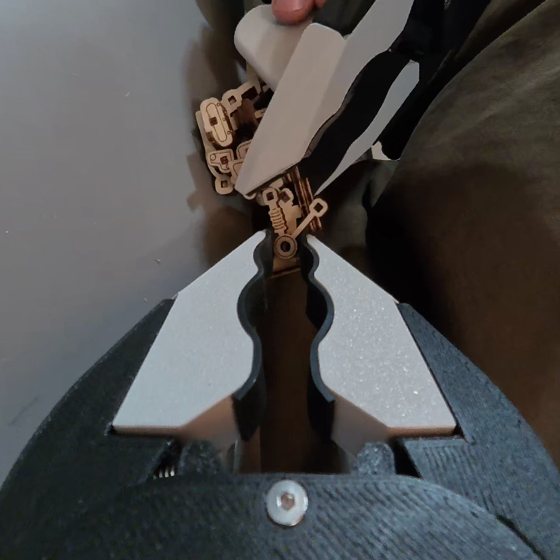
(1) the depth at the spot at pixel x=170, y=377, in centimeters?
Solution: 7.5 cm
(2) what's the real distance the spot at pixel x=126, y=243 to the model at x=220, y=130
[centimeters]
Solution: 6.6 cm
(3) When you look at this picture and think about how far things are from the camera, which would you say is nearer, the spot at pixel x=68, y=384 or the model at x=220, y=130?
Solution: The spot at pixel x=68, y=384
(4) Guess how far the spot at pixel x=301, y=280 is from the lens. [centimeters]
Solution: 19.9 cm
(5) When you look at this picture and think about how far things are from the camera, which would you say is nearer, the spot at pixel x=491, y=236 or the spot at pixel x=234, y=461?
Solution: The spot at pixel x=234, y=461
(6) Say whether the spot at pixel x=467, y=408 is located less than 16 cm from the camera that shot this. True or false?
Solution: True
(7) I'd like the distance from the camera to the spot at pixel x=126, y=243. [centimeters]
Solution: 12.1 cm
